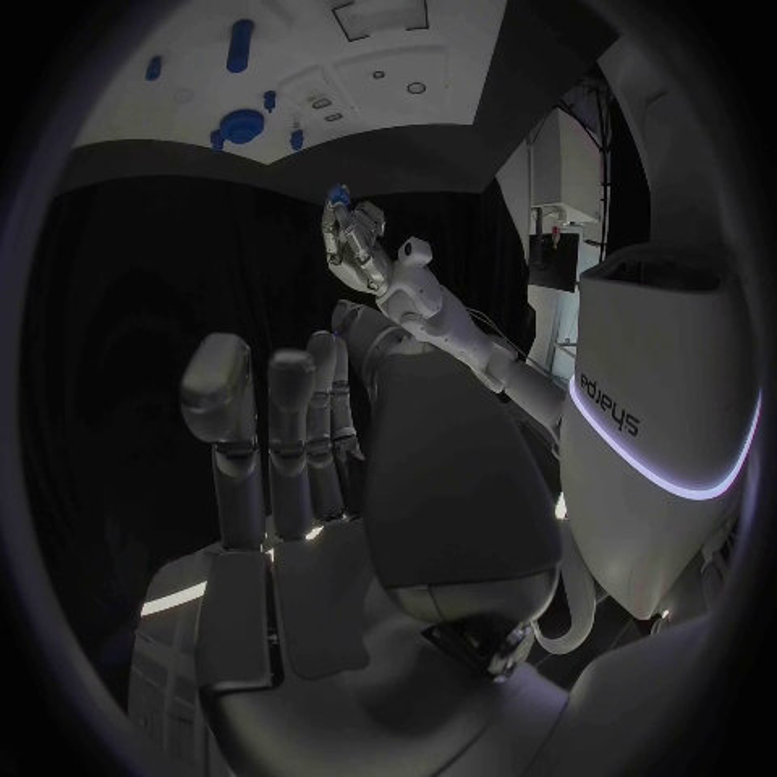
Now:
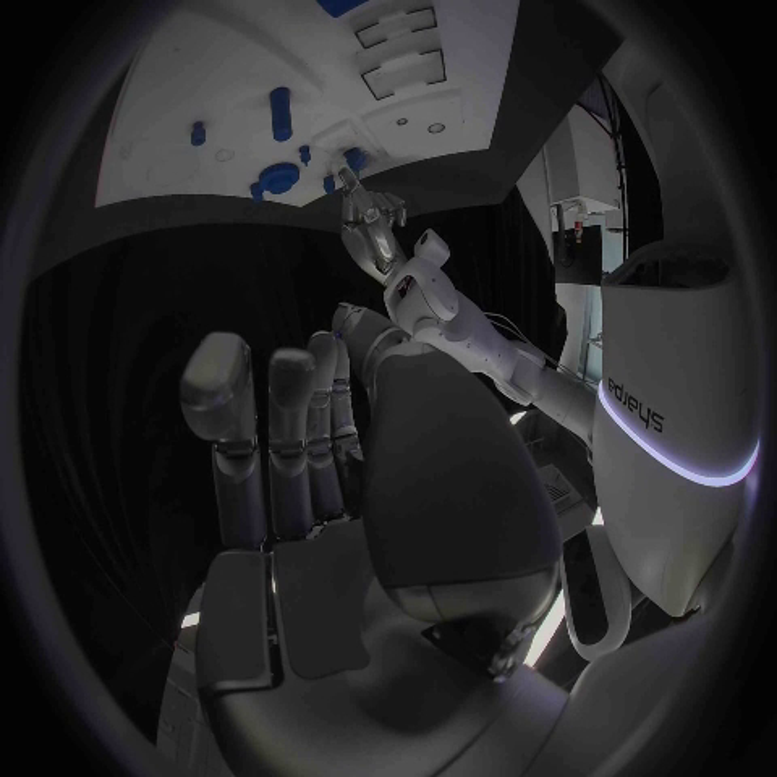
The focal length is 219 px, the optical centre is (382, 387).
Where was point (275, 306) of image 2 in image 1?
[237, 273]
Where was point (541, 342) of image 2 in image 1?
[509, 340]
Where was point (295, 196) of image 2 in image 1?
[259, 150]
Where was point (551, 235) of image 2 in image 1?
[528, 237]
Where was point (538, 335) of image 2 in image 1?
[508, 331]
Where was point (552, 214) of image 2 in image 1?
[531, 217]
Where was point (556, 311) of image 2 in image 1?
[526, 312]
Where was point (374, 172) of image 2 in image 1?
[347, 133]
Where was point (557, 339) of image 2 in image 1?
[526, 338]
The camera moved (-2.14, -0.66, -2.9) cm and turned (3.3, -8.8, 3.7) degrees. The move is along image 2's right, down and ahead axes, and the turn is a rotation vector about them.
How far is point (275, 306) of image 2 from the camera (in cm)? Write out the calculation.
Match in image 1: (237, 273)
Lens distortion: too large to triangulate
Depth: about 73.3 cm
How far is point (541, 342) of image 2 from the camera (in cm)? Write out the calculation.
Match in image 1: (509, 340)
Lens distortion: too large to triangulate
Depth: about 133.3 cm
